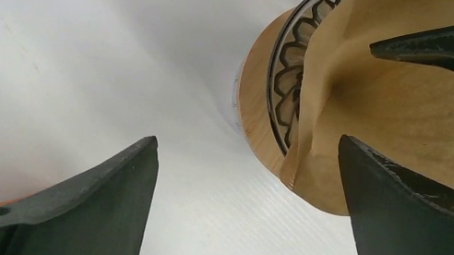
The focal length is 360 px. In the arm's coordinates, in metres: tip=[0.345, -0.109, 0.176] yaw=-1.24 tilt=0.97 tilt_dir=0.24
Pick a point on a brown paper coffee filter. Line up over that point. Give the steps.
Brown paper coffee filter: at (450, 127)
Where the gripper would land: (225, 137)
Error right in the image ≈ 0.104 m
Error up in the image ≈ 0.007 m
Image right, in the arm's axes = (cos(yaw), sin(yaw)) = (cos(-1.24), sin(-1.24)) = (0.325, -0.946)
Image up, in the arm's axes = (-sin(yaw), cos(yaw)) = (0.946, 0.325)
Move = error right * image right + error up * image up = 0.104 * (0.325, -0.946) + 0.007 * (0.946, 0.325) = (0.040, -0.096) m
Goal = tip + move = (0.345, -0.109) + (0.040, -0.096) = (0.385, -0.205) m
Distance to move = sqrt(0.040^2 + (-0.096)^2) = 0.104 m
Lined up already (within 0.02 m)? 0.104 >= 0.02, so no
